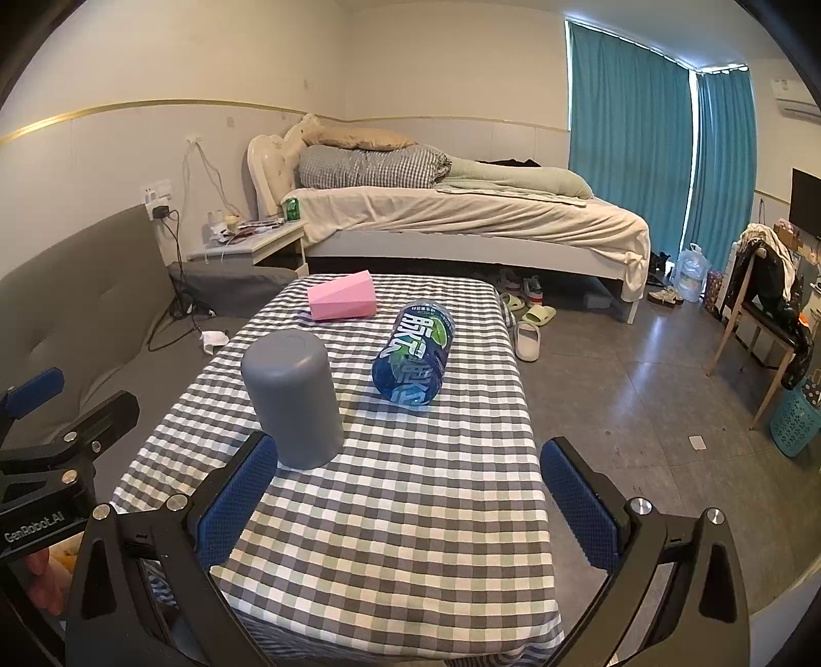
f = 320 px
- If you ran a tape measure from the lens to each object, which of the pink block at (x=343, y=297) or the blue lime-drink bottle at (x=409, y=369) would give the smaller reading?
a) the blue lime-drink bottle
b) the pink block
- a
- If the pink block at (x=343, y=297) and the blue lime-drink bottle at (x=409, y=369) swapped places, would the pink block at (x=343, y=297) look bigger to the camera afterward?
a) no
b) yes
- b
